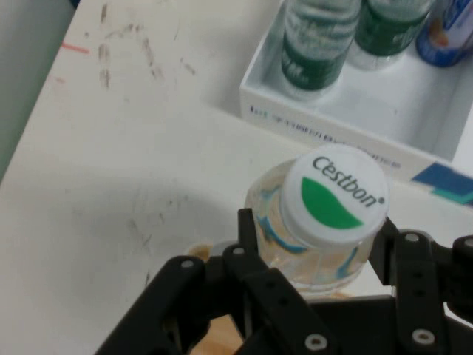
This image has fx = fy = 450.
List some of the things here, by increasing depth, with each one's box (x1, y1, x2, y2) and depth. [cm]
- blue can: [416, 0, 473, 67], 42.2 cm
- white cardboard box: [240, 3, 473, 206], 45.8 cm

